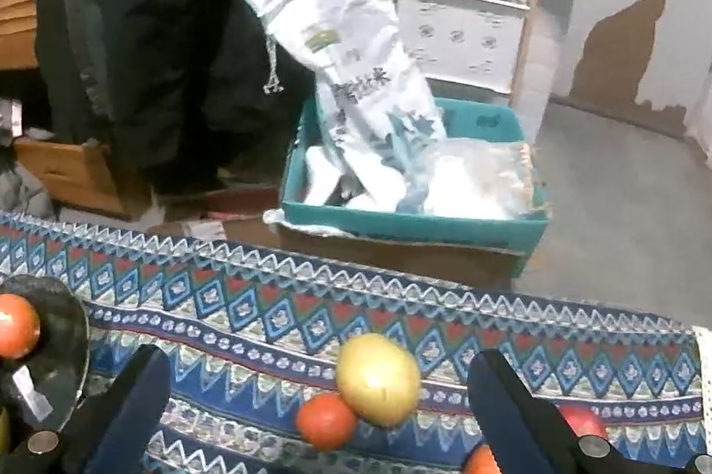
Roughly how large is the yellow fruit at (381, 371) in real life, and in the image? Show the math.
Actual span ≈ 6.0 cm
Endpoints: (355, 411), (399, 346)
Span in pixels = √((399 - 355)² + (411 - 346)²) = 78 px
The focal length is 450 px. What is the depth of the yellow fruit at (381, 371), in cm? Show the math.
Depth = focal length · actual span / span in pixels = 450 · 6.0 / 78 = 34.6 cm
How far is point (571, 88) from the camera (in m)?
1.388
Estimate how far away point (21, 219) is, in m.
0.500
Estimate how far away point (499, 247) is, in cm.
54.9
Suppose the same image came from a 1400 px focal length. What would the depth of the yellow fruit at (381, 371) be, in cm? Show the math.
Depth = focal length · actual span / span in pixels = 1400 · 6.0 / 78 = 107.7 cm
